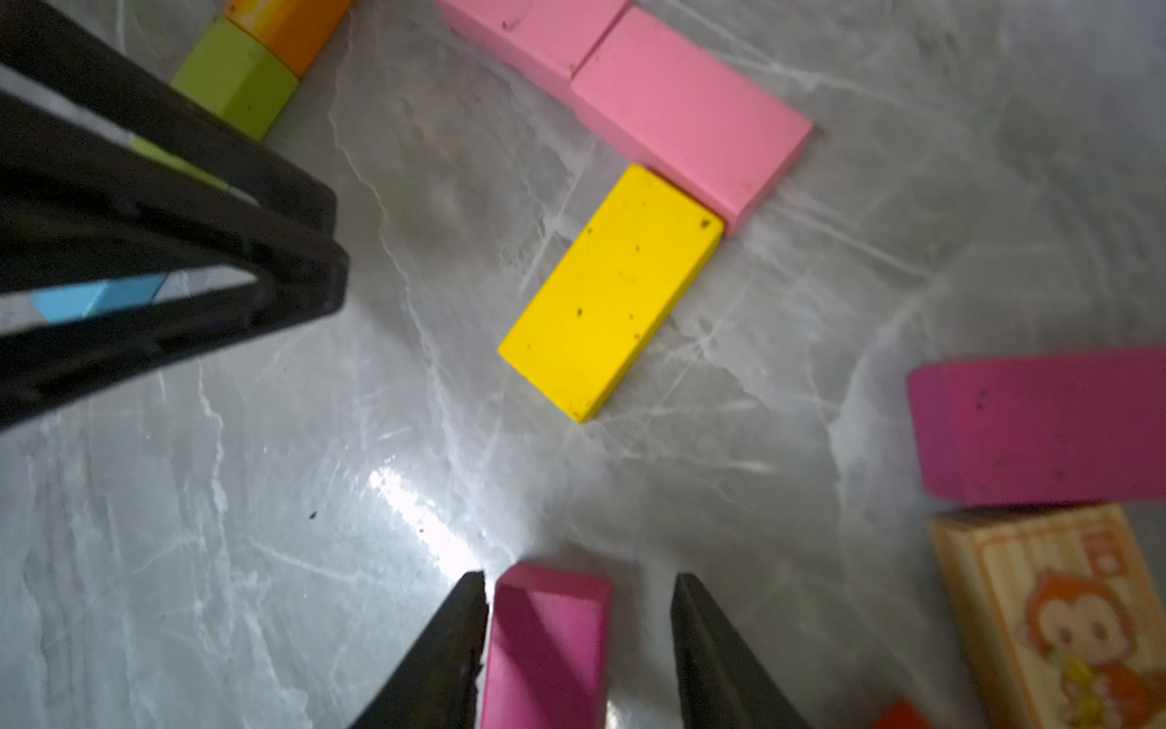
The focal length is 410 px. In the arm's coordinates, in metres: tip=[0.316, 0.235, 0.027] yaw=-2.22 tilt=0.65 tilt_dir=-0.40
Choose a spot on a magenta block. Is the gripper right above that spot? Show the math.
Magenta block: pixel (549, 636)
Going straight down, the gripper lands at: (585, 590)
Gap right in the image ≈ -0.009 m
Gap up in the image ≈ -0.009 m
Image right, in the arm's axes = (cos(yaw), sin(yaw)) = (cos(-2.22), sin(-2.22)) = (-0.605, -0.797)
Image up, in the arm's axes = (-sin(yaw), cos(yaw)) = (0.797, -0.605)
Move = gap right × image right + gap up × image up = -0.009 × (-0.605, -0.797) + (-0.009) × (0.797, -0.605) = (-0.002, 0.013) m
New position = tip + move = (0.316, 0.235) + (-0.002, 0.013) = (0.314, 0.248) m
Length of the move = √((-0.002)² + 0.013²) = 0.013 m
Lined up (within 0.02 m)? 0.013 < 0.02, so yes
